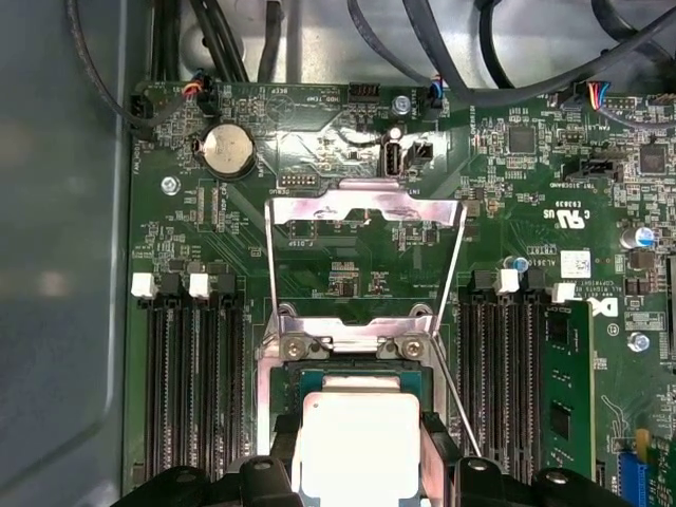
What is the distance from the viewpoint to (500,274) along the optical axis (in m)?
0.157

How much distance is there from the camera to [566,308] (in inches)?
6.02

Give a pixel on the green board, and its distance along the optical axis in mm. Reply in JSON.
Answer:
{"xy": [349, 281], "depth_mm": 171}

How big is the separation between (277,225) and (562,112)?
0.432ft

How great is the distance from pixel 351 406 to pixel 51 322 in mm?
100

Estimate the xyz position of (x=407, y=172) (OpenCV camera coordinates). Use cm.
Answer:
(3.0, -3.5, 17.5)

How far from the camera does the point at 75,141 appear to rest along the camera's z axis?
0.443 feet

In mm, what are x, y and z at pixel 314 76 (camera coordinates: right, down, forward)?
(-10, -82, 189)

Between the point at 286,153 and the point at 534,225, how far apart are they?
10.8cm

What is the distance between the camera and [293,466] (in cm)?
11.9

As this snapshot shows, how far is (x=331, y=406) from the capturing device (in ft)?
0.490

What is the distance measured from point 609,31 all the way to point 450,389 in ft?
0.527

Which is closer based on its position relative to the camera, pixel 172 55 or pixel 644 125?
pixel 644 125

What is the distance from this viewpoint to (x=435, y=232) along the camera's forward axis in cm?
17.4

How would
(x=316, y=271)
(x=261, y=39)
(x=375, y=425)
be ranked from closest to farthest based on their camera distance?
(x=375, y=425) → (x=316, y=271) → (x=261, y=39)

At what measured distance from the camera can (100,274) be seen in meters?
0.152

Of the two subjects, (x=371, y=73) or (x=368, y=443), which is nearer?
(x=368, y=443)

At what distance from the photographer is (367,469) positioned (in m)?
0.149
